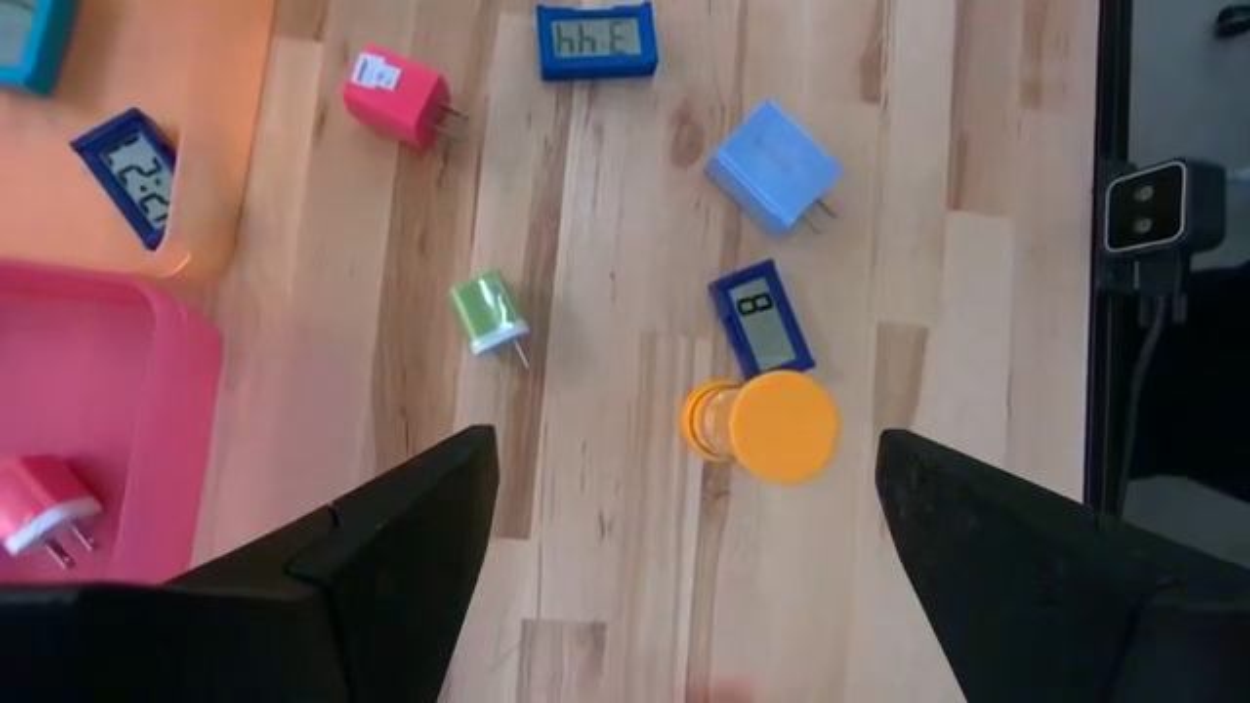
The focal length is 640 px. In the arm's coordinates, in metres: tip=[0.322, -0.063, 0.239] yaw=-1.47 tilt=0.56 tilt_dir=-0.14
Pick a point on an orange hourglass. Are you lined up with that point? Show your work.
Orange hourglass: at (760, 424)
Going straight down, the gripper lands at: (586, 477)
Gap right in the image: about 0.059 m
Gap up in the image: about 0.019 m
Image right, in the arm's axes = (cos(yaw), sin(yaw)) = (cos(-1.47), sin(-1.47)) = (0.101, -0.995)
Image up, in the arm's axes = (-sin(yaw), cos(yaw)) = (0.995, 0.101)
Move = gap right * image right + gap up * image up = 0.059 * (0.101, -0.995) + 0.019 * (0.995, 0.101) = (0.025, -0.057) m
Goal = tip + move = (0.322, -0.063) + (0.025, -0.057) = (0.347, -0.120) m
Length of the move = sqrt(0.025^2 + (-0.057)^2) = 0.062 m
Lined up (within 0.02 m)? 0.062 >= 0.02, so no
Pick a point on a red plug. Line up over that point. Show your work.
Red plug: at (397, 98)
Going straight down, the gripper lands at: (586, 477)
Gap right in the image: about -0.097 m
Gap up in the image: about 0.176 m
Image right, in the arm's axes = (cos(yaw), sin(yaw)) = (cos(-1.47), sin(-1.47)) = (0.101, -0.995)
Image up, in the arm's axes = (-sin(yaw), cos(yaw)) = (0.995, 0.101)
Move = gap right * image right + gap up * image up = -0.097 * (0.101, -0.995) + 0.176 * (0.995, 0.101) = (0.165, 0.114) m
Goal = tip + move = (0.322, -0.063) + (0.165, 0.114) = (0.487, 0.051) m
Length of the move = sqrt(0.165^2 + 0.114^2) = 0.201 m
Already lined up (within 0.02 m)? 0.201 >= 0.02, so no
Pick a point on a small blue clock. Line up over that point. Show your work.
Small blue clock: at (764, 321)
Going straight down, the gripper lands at: (586, 477)
Gap right in the image: about 0.092 m
Gap up in the image: about 0.081 m
Image right, in the arm's axes = (cos(yaw), sin(yaw)) = (cos(-1.47), sin(-1.47)) = (0.101, -0.995)
Image up, in the arm's axes = (-sin(yaw), cos(yaw)) = (0.995, 0.101)
Move = gap right * image right + gap up * image up = 0.092 * (0.101, -0.995) + 0.081 * (0.995, 0.101) = (0.090, -0.083) m
Goal = tip + move = (0.322, -0.063) + (0.090, -0.083) = (0.412, -0.146) m
Length of the move = sqrt(0.090^2 + (-0.083)^2) = 0.122 m
Already lined up (within 0.02 m)? 0.122 >= 0.02, so no
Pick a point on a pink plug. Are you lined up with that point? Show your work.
Pink plug: at (41, 510)
Going straight down, the gripper lands at: (586, 477)
Gap right in the image: about -0.239 m
Gap up in the image: about -0.015 m
Image right, in the arm's axes = (cos(yaw), sin(yaw)) = (cos(-1.47), sin(-1.47)) = (0.101, -0.995)
Image up, in the arm's axes = (-sin(yaw), cos(yaw)) = (0.995, 0.101)
Move = gap right * image right + gap up * image up = -0.239 * (0.101, -0.995) + (-0.015) * (0.995, 0.101) = (-0.039, 0.236) m
Goal = tip + move = (0.322, -0.063) + (-0.039, 0.236) = (0.283, 0.173) m
Length of the move = sqrt((-0.039)^2 + 0.236^2) = 0.239 m
Lined up (within 0.02 m)? 0.239 >= 0.02, so no
